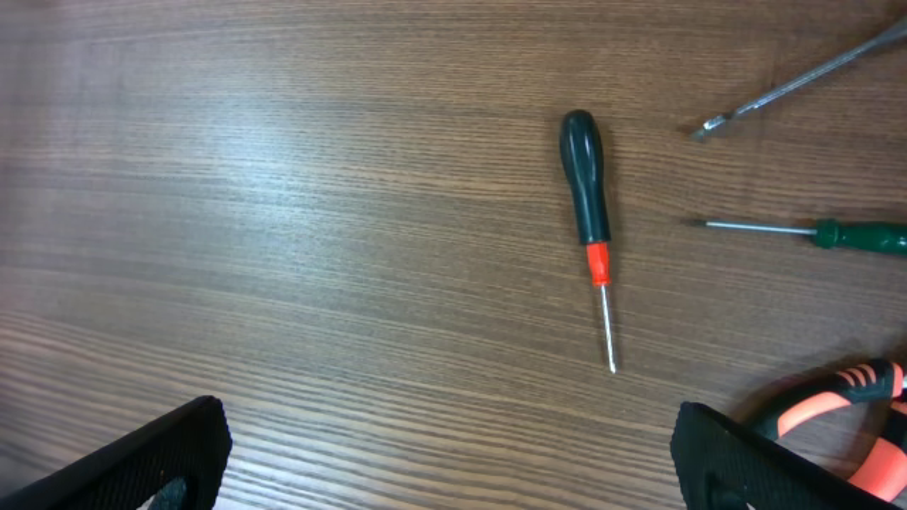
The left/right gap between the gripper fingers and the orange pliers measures twenty-one centimetres to the right.
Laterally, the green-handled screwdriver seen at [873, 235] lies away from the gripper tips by twenty-one centimetres to the right.
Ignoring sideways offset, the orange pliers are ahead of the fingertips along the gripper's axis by eleven centimetres.
